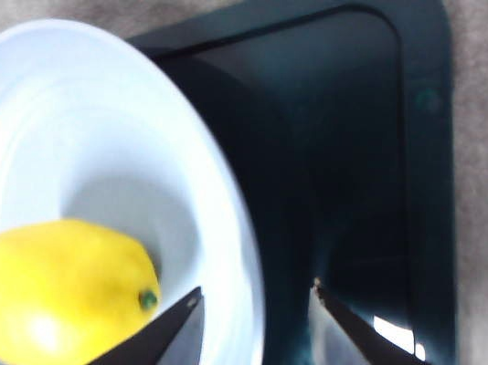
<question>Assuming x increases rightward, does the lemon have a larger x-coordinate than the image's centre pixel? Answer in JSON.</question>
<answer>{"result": "no"}</answer>
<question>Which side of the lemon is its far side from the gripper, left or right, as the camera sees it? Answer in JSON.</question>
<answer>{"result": "left"}</answer>
